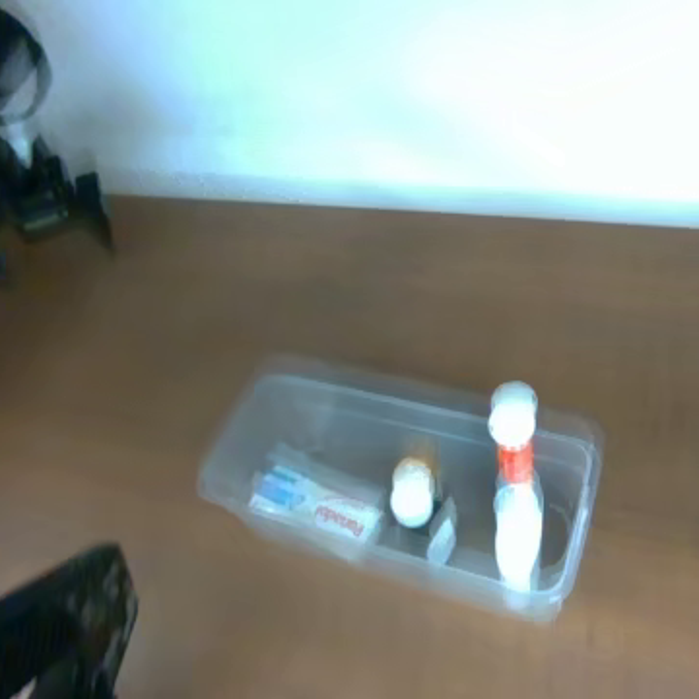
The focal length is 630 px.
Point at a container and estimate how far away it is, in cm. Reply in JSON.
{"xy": [321, 410], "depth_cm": 60.5}
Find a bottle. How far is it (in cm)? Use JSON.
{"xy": [511, 418], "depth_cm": 46.8}
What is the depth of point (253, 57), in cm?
74.8
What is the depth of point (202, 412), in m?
0.709
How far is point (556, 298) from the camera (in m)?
0.738
